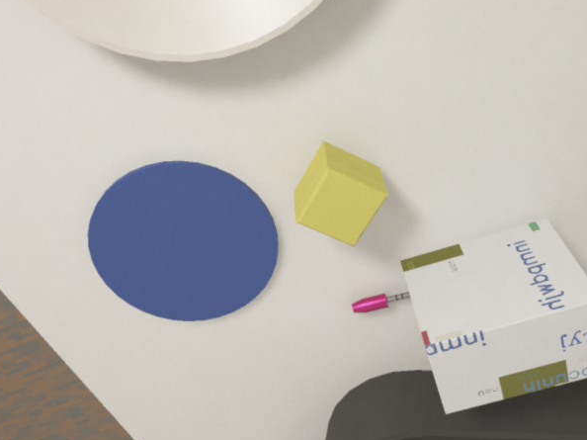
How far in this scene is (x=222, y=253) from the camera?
359 millimetres

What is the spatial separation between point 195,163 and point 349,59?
3.70 inches

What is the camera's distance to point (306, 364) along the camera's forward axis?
41.0 cm

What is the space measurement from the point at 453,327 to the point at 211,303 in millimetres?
141

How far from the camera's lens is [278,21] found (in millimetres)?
275

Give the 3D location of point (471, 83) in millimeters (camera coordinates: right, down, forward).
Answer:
(88, -67, 316)

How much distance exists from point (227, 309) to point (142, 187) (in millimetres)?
91

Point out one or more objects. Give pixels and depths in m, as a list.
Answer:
- coaster (183, 240): 0.354 m
- cube (339, 194): 0.308 m
- plug (377, 302): 0.376 m
- box (506, 315): 0.306 m

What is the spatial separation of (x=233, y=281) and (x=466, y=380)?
0.452 ft

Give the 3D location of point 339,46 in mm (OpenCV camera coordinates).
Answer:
(22, -82, 305)

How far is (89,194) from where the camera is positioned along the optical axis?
34.3cm

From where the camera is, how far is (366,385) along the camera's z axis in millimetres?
416

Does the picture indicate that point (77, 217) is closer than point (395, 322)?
Yes

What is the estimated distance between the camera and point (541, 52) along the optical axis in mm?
309

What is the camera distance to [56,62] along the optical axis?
30.6 centimetres

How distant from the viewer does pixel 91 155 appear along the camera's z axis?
33.1cm
